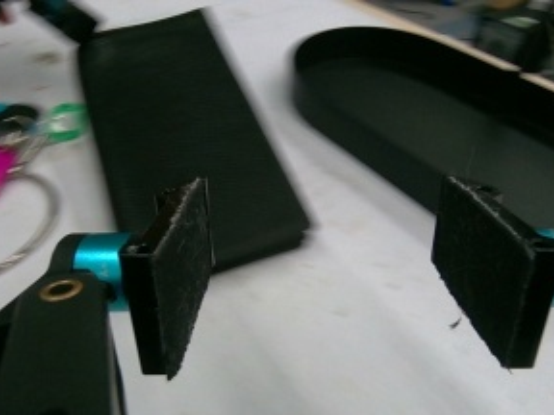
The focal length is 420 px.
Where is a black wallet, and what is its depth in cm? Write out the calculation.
Location: (177, 133)
Edge pixels: (103, 165), (258, 126)
Size in the image = √((258 − 103)² + (165 − 126)²) = 160 px
Physical size ≈ 9.4 cm
Distance = focal length × physical size ÷ size in the image = 420 × 9.4 ÷ 160 = 24.7 cm
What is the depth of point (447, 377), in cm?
17.9
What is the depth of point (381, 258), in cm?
22.4
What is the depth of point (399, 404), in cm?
17.0
